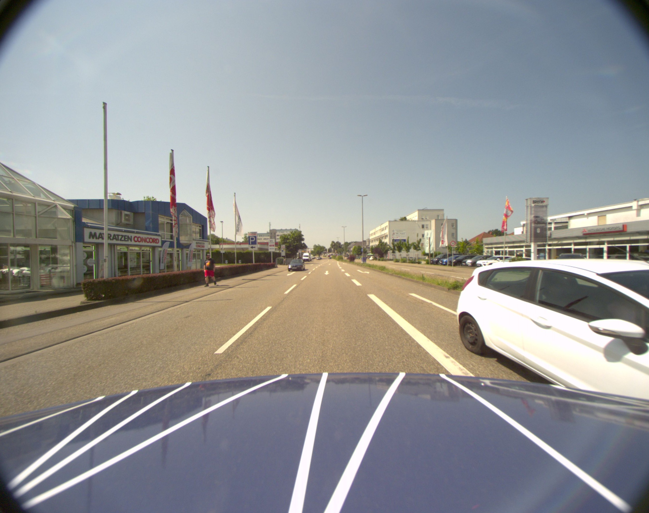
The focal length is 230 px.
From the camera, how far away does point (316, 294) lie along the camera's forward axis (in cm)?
997

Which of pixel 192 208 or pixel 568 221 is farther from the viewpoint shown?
pixel 568 221

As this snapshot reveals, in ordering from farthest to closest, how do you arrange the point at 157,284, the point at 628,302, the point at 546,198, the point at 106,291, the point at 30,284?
the point at 546,198, the point at 30,284, the point at 157,284, the point at 106,291, the point at 628,302

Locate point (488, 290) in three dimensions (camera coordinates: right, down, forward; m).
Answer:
(2.39, 0.47, 3.34)

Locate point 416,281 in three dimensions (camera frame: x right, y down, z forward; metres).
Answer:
(4.94, 1.24, 12.45)

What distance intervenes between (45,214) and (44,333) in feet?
35.0

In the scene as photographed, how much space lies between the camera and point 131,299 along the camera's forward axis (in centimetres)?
868

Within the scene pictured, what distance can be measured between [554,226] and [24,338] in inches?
1828

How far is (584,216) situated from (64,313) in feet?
145

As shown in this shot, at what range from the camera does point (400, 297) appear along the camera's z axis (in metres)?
8.93

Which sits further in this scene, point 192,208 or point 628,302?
point 192,208

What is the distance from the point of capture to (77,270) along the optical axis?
1314 centimetres

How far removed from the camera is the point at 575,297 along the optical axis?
2.07 metres

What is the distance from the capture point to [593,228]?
71.4ft

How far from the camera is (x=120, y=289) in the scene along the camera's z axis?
27.4 ft

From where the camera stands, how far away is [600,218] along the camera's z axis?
25.8m

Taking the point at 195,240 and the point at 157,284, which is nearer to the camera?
the point at 157,284

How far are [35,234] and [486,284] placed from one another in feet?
73.3

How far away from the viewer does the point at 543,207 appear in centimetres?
1903

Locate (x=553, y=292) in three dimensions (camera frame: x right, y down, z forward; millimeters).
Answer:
(2559, 371, 2559)

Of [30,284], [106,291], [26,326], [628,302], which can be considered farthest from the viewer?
[30,284]

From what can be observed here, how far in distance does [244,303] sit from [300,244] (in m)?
47.4

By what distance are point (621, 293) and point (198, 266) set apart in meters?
30.8
